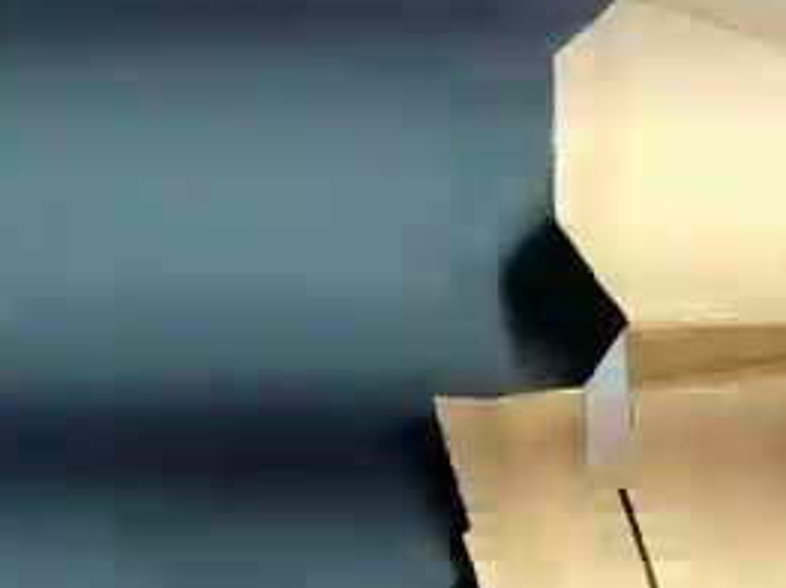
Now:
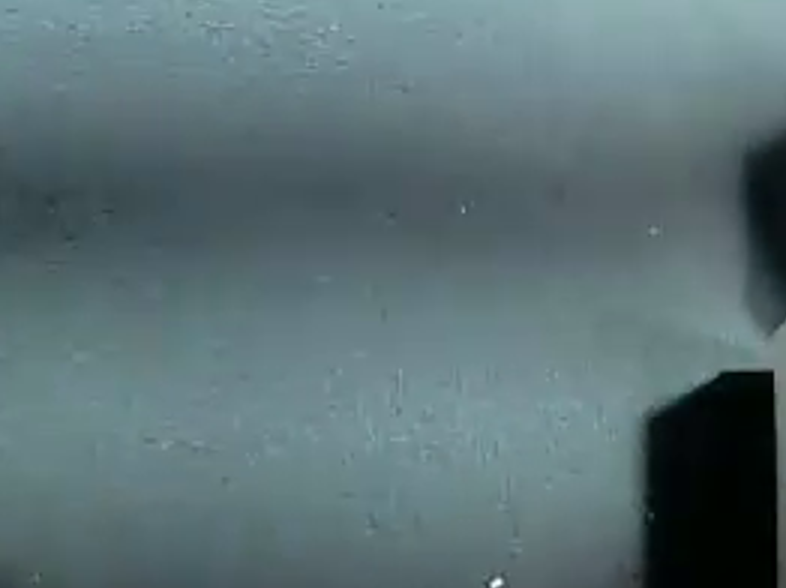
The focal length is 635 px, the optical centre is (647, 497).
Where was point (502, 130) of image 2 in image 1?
[315, 364]
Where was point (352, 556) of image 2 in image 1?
[297, 585]
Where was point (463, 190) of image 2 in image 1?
[304, 407]
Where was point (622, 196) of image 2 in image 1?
[398, 358]
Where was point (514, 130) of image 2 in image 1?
[322, 360]
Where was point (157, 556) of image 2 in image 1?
out of view
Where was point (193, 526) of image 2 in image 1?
out of view
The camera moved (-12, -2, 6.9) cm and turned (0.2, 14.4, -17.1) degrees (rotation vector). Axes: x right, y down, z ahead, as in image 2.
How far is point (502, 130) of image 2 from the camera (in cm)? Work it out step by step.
Same point in image 1: (315, 364)
Lens distortion: too large to triangulate
Depth ≈ 10.0 cm
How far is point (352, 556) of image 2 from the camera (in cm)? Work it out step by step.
Same point in image 1: (297, 585)
Lens distortion: too large to triangulate
Depth ≈ 8.1 cm
